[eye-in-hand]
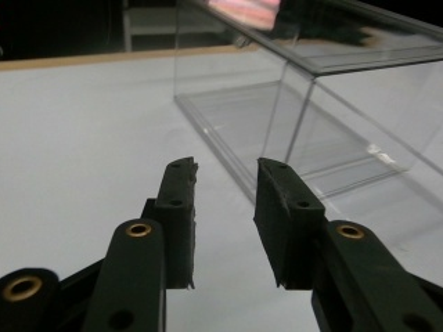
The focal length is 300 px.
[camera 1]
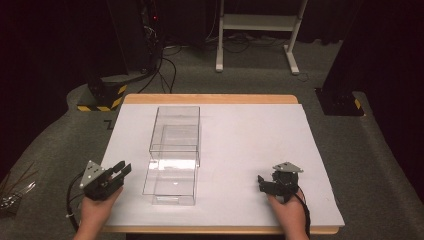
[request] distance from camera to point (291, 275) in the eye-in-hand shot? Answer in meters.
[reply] Depth: 0.08 m.
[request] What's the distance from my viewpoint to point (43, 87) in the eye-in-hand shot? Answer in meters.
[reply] That's 0.31 m.
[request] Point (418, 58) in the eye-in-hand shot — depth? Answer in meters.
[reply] 0.18 m or so.
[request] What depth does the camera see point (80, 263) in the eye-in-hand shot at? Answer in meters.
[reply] Close to 0.17 m.
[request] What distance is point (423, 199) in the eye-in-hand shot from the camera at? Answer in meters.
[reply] Estimated at 0.25 m.
